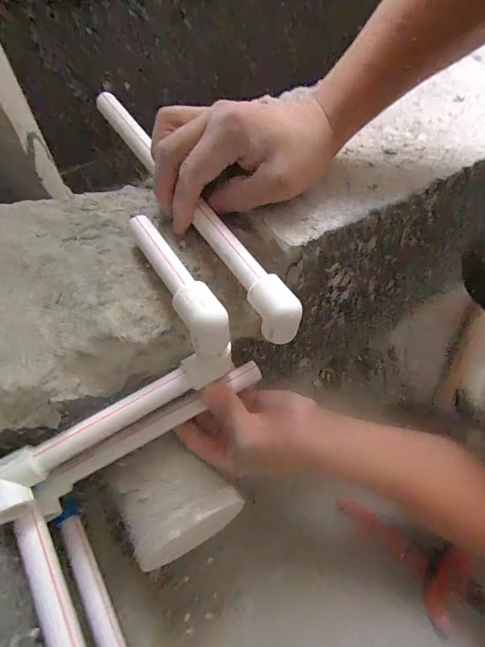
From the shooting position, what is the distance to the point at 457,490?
1.046 feet

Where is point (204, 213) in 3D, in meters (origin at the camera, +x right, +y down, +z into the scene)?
(-0.032, -0.088, 0.300)

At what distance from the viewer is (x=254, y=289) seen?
267 mm

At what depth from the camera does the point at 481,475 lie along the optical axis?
1.056ft

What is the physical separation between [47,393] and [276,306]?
177mm

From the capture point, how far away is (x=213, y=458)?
329 millimetres

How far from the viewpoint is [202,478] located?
0.323 meters

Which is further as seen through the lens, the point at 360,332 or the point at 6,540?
the point at 360,332

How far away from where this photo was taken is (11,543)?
0.796 feet

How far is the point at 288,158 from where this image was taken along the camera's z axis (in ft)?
0.900

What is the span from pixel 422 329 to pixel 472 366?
0.319ft

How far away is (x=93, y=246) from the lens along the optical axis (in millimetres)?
310

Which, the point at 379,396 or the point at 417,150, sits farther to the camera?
the point at 379,396

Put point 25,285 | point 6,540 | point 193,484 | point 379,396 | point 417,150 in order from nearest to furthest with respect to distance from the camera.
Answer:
point 6,540
point 25,285
point 193,484
point 417,150
point 379,396

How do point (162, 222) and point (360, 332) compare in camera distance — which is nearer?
point (162, 222)

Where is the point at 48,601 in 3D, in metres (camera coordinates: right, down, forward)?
(-0.133, 0.190, 0.222)

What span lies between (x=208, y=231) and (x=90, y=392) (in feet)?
0.520

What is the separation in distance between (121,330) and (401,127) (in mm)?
340

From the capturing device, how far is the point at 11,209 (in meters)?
0.324

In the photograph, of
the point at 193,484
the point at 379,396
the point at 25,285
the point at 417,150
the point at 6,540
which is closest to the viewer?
the point at 6,540

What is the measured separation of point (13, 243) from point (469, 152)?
1.388ft

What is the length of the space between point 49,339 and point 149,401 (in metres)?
0.089

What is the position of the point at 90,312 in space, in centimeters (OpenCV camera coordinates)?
(-11.7, -0.7, 27.4)
